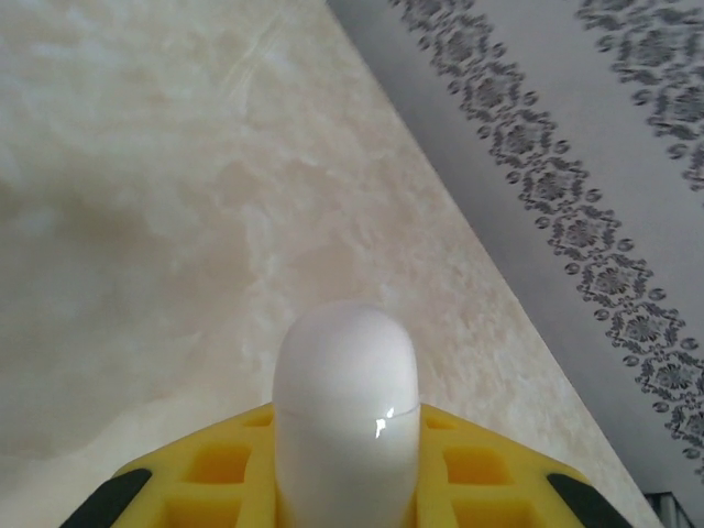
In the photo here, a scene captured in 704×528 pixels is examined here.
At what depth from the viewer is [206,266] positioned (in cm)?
20.9

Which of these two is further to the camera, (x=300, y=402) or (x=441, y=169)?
(x=441, y=169)

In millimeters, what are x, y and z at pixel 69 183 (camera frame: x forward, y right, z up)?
(181, -116, 36)

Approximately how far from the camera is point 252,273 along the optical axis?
8.91 inches

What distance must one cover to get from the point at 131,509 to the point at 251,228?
0.195 m

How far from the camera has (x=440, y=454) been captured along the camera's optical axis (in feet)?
0.220

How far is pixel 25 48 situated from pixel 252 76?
0.140 meters

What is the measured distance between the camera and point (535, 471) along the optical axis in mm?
63

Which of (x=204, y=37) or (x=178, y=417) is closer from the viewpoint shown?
(x=178, y=417)

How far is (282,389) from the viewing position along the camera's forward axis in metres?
0.062

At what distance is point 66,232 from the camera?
17.1cm

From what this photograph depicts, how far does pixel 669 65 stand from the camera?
37.5 cm

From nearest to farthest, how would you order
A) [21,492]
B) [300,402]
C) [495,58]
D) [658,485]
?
[300,402]
[21,492]
[495,58]
[658,485]

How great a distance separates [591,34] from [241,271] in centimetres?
39.7

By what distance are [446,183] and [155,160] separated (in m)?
0.372

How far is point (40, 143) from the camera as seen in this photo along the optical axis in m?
0.180

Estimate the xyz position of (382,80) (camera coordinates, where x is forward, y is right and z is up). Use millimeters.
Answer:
(517, 45, 224)

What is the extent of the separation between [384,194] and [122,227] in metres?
0.215

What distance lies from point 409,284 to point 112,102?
0.218 meters

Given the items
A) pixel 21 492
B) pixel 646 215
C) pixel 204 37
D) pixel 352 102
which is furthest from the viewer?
pixel 646 215

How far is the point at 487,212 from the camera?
500mm

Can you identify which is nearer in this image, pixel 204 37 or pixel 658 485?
pixel 204 37

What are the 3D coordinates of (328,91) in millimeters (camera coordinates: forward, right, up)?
(369, -14, 150)
